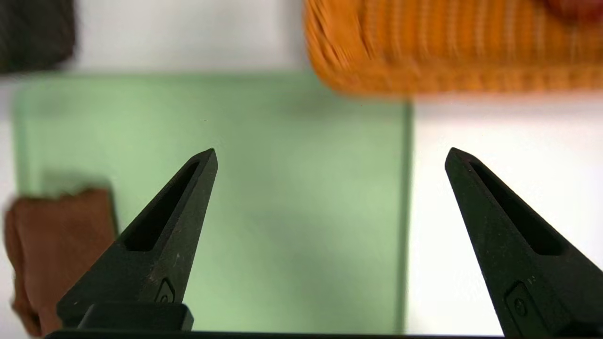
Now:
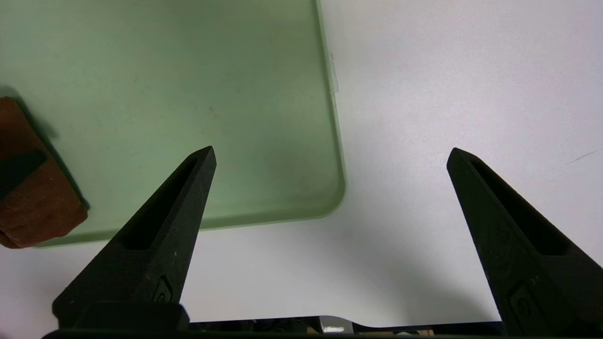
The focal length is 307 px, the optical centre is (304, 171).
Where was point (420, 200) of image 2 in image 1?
out of view
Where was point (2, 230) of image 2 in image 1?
[44, 320]
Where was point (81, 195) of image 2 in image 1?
hidden
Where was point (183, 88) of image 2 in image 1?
[271, 216]
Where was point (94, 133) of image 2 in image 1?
hidden
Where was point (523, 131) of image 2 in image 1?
hidden
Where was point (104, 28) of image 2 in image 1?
[220, 153]
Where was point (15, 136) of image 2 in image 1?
[101, 226]
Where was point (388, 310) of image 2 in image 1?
out of view
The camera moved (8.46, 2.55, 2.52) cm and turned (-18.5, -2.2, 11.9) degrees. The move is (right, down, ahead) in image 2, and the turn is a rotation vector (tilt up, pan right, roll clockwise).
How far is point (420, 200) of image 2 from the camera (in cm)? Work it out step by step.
In image 1: out of view, so can't triangulate
Depth: about 28.6 cm
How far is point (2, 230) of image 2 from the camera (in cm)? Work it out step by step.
In image 1: (44, 320)
Lens distortion: small
Without the rotation = (44, 320) rotated by (18.5, 2.2, -11.9) degrees = (113, 250)
Shift in x = 113 - 2 = 111 px
Pixels from centre = 113 - 304 = -191 px
Depth = (focal length * move right - pixels from centre * move ahead) / shift = (307 * 8.46 - (-191) * 2.52) / 111 = (2597.22 - (-481.32)) / 111 = 3078.54 / 111 = 27.7 cm
